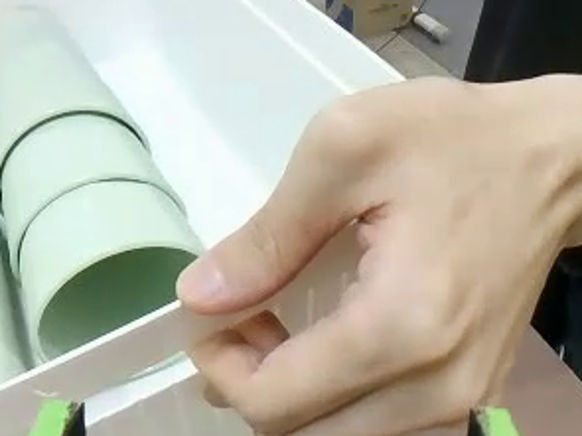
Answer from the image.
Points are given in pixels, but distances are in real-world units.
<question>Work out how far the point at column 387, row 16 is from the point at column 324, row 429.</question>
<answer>About 2.26m.</answer>
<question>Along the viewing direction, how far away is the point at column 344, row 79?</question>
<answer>About 0.31m.</answer>
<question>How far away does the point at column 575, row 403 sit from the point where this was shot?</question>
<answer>About 0.49m.</answer>
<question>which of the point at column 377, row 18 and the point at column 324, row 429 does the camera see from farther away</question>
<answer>The point at column 377, row 18.</answer>
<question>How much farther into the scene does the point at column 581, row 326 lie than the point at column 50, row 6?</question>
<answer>About 0.21m.</answer>
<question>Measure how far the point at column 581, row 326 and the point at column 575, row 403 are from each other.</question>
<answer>About 0.21m.</answer>
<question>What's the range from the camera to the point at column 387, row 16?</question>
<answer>About 2.31m.</answer>
